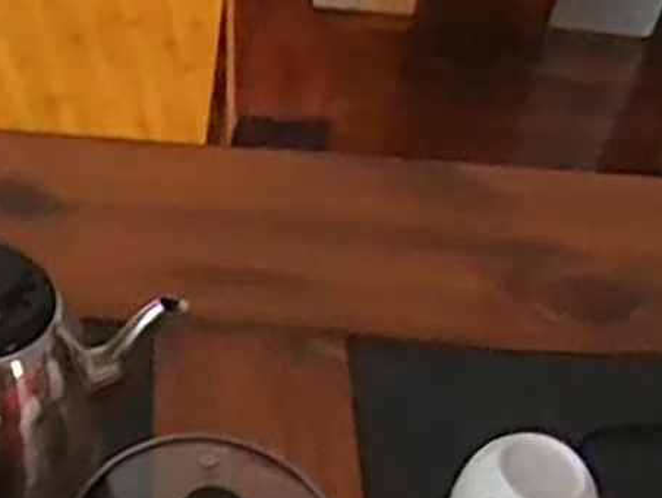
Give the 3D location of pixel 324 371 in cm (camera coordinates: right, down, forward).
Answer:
(-0.4, 7.8, 73.5)

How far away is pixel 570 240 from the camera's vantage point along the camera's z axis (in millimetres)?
854

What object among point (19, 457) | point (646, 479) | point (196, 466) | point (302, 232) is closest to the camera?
point (19, 457)

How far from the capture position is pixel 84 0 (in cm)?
167.8

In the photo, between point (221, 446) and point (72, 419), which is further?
point (221, 446)

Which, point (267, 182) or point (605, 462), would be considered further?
point (267, 182)

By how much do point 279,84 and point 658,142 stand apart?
2.185 feet

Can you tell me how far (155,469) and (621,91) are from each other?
101.5 cm

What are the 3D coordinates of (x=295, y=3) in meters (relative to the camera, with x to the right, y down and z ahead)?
(-0.040, -0.260, 1.255)

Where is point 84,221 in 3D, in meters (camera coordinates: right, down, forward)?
(-0.170, -0.019, 0.787)

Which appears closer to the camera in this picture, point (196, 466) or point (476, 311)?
point (196, 466)

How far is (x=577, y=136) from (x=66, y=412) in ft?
3.714

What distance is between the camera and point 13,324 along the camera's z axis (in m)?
0.539

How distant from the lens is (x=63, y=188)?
2.661 feet

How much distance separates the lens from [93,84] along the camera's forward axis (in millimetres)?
1768

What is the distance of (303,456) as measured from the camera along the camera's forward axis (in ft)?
2.212

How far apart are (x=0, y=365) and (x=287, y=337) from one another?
24.3cm

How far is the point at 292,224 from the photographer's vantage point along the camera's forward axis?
2.668 ft

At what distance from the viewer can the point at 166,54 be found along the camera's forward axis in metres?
1.732

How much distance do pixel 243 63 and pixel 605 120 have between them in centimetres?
64.8

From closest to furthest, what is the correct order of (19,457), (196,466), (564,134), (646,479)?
1. (19,457)
2. (196,466)
3. (646,479)
4. (564,134)

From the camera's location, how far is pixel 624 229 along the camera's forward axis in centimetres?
84.9

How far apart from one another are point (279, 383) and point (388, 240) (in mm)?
156
